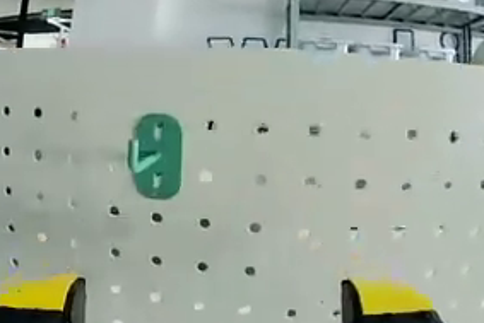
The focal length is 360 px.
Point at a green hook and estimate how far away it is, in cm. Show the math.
Pixel: (156, 156)
Edge pixels: (155, 113), (155, 199)
Size in pixels = 199 − 113 = 86 px
Actual size ≈ 4.4 cm
Distance from the camera = focal length × actual size / size in pixels = 360 × 4.4 / 86 = 18.4 cm
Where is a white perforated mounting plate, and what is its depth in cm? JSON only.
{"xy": [460, 257], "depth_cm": 15.6}
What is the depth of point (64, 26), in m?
3.51
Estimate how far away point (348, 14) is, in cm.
241.9
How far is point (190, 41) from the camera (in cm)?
274.0
